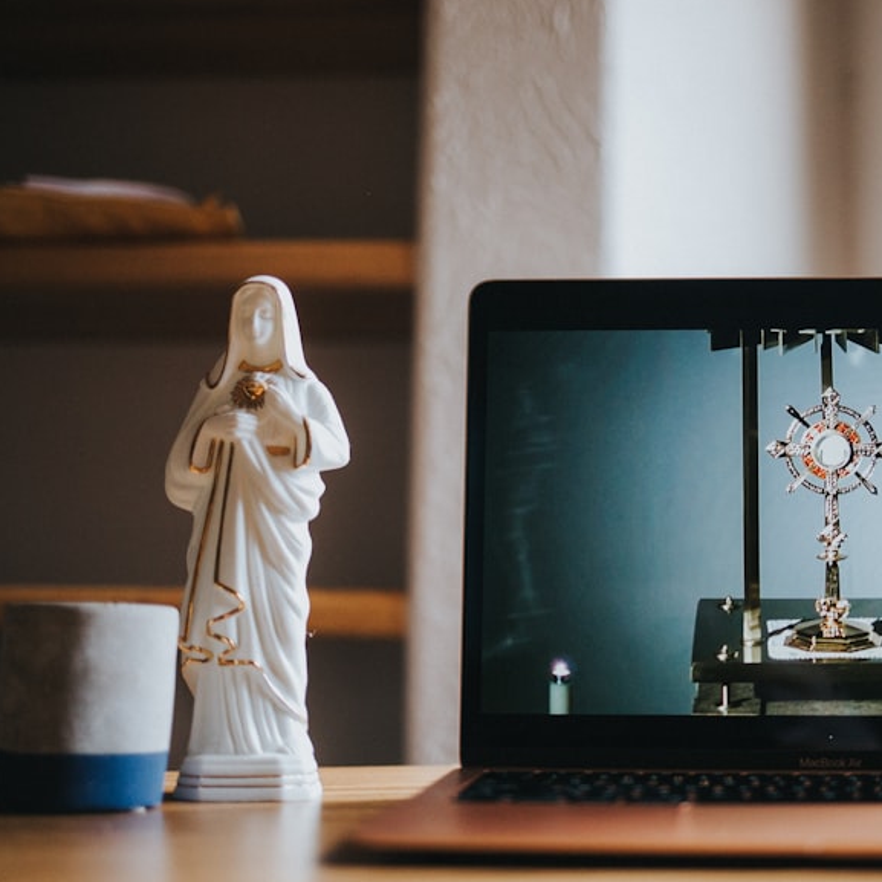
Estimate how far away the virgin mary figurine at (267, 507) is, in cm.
74.5
